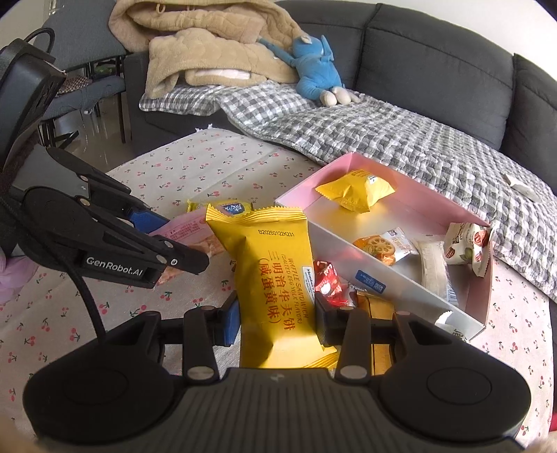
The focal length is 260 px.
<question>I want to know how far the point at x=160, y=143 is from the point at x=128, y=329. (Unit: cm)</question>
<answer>87.4 cm</answer>
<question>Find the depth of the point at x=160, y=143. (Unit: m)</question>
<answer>0.793 m</answer>
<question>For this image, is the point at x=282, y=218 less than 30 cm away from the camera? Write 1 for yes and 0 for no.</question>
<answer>1</answer>
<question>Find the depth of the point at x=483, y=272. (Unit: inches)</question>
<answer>9.1 in</answer>
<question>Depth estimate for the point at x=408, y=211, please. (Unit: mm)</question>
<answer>353 mm</answer>
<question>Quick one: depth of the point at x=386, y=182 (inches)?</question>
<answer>13.6 in</answer>
